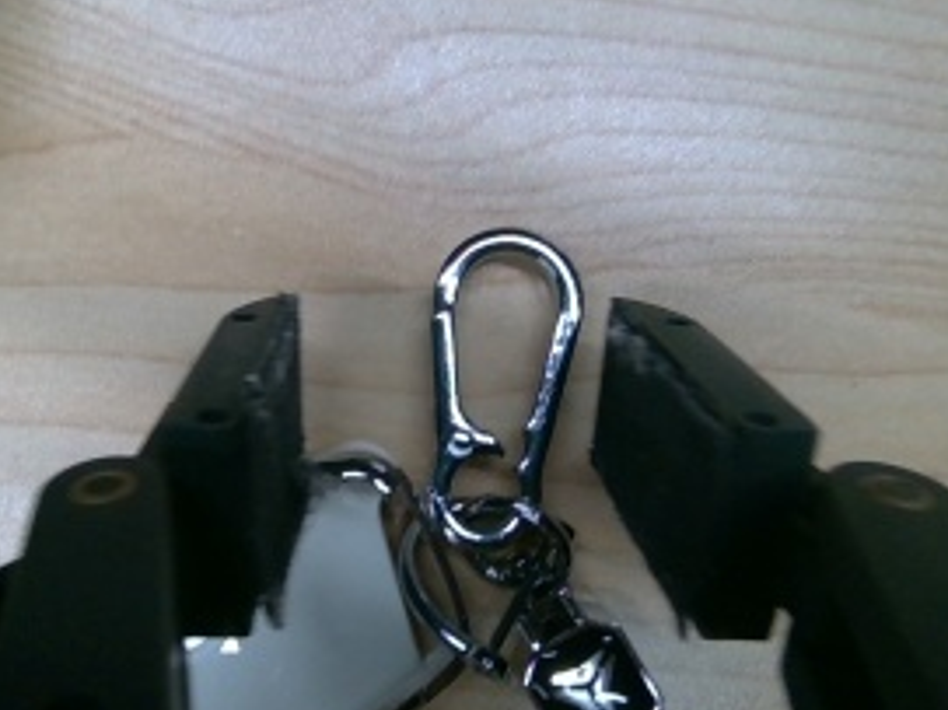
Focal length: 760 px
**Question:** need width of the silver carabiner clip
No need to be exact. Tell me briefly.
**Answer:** The real width of the silver carabiner clip is roughly 2 cm.

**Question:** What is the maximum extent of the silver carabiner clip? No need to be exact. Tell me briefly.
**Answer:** The true length of the silver carabiner clip, not its pixel size, is 4 cm.

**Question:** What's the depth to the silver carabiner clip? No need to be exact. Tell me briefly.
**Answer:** The silver carabiner clip has a depth from the camera of 11 cm.

